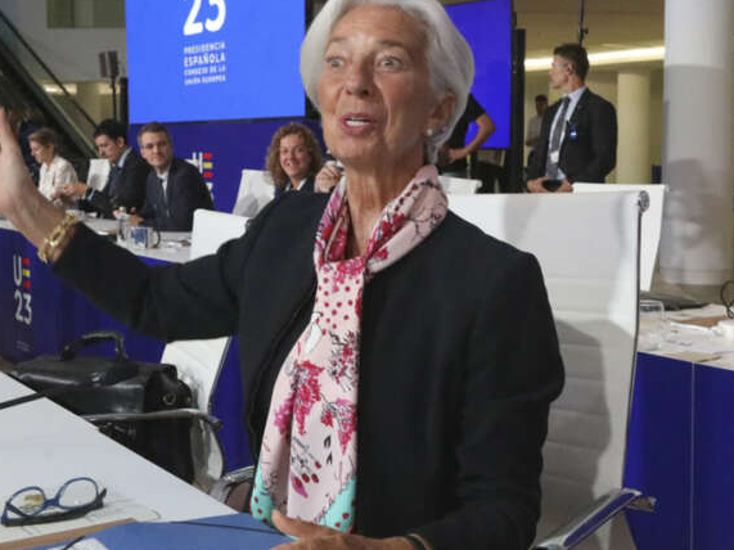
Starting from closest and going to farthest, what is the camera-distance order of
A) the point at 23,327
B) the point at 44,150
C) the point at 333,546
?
the point at 333,546 → the point at 23,327 → the point at 44,150

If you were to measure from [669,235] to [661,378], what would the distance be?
225 inches

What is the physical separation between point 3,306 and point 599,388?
455cm

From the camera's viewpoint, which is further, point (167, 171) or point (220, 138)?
point (220, 138)

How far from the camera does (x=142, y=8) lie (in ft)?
29.8

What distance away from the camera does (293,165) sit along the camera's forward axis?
5107 mm

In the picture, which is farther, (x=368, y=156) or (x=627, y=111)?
(x=627, y=111)

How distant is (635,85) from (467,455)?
1758cm

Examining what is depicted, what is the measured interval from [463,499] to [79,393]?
1.58 meters

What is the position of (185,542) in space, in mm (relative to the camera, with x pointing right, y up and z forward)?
(-203, -300, 1143)

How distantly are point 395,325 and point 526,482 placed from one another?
0.27 m

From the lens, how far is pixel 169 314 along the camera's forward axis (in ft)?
5.66

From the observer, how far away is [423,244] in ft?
4.79

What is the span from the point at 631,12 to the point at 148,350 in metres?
9.57

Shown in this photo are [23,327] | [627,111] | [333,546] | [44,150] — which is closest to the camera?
[333,546]

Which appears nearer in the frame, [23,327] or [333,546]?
[333,546]

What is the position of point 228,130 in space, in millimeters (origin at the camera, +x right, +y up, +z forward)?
(-1144, 1191, 8395)

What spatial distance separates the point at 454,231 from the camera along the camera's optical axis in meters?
1.47

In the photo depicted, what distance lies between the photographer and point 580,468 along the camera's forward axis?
5.67 feet

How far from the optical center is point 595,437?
1.72 metres

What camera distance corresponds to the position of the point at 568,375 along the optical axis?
5.84 feet

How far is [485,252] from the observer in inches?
55.9

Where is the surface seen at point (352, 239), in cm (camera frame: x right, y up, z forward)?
(-2, 5, 156)
